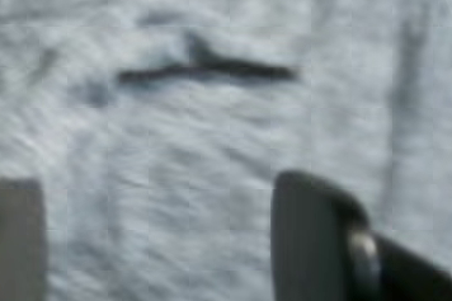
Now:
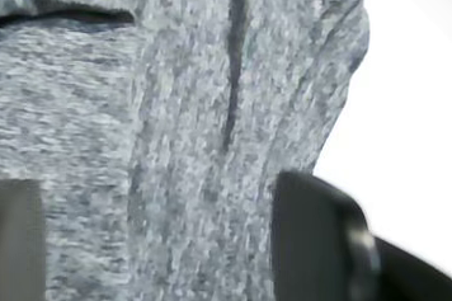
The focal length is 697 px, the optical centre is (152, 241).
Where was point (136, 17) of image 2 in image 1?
[295, 72]
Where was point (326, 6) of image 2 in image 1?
out of view
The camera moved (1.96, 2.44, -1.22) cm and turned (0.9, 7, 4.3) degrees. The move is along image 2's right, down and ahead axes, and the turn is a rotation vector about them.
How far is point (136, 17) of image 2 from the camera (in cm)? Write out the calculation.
In image 1: (295, 72)
Lens distortion: small
Corrected for the turn = (295, 72) rotated by (-0.9, -7, -4.3) degrees = (195, 79)
Disparity in y = 79 - 17 = 62 px
Pixels from centre = 79 - 241 = -162 px
Depth = (focal length * move down - pixels from centre * move ahead) / disparity = (697 * 2.44 - (-162) * (-1.22)) / 62 = (1700.68 - 197.64) / 62 = 1503.04 / 62 = 24.2 cm
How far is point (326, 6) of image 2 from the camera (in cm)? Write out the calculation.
In image 1: out of view, so can't triangulate
Depth: about 26.1 cm
